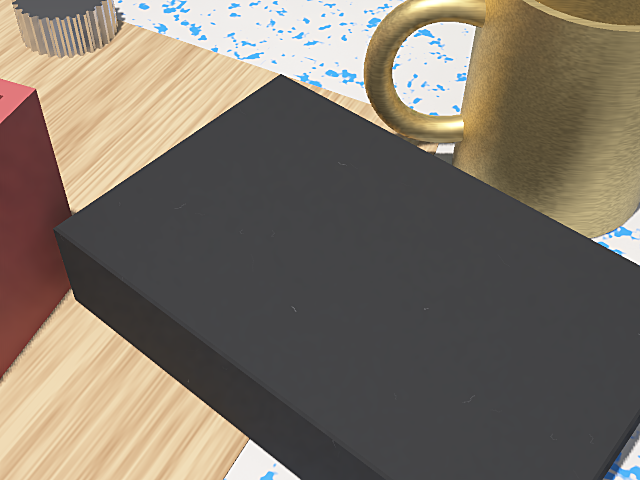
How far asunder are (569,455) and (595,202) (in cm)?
11.0

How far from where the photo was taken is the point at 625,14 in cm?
30.0

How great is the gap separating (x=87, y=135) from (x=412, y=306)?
165mm

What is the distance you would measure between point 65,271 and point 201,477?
0.276 ft

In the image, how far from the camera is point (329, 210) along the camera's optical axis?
0.257m

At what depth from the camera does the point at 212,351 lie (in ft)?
0.733

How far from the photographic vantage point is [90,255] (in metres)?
0.243

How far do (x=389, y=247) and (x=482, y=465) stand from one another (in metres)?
0.072

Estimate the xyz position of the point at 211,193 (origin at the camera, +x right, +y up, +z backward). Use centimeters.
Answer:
(-3.4, 1.4, -26.1)

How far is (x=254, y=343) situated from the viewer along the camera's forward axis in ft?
0.731

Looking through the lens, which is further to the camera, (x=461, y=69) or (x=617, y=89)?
(x=461, y=69)

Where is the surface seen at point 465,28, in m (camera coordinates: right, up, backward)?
(0.067, 0.098, -0.389)

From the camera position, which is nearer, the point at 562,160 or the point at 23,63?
the point at 562,160

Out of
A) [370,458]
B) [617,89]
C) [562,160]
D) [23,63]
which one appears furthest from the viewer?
[23,63]

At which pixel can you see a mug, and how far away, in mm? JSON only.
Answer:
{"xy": [533, 102], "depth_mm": 262}

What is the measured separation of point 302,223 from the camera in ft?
0.829

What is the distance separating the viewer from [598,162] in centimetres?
27.1

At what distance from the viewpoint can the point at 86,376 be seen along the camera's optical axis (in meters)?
0.257
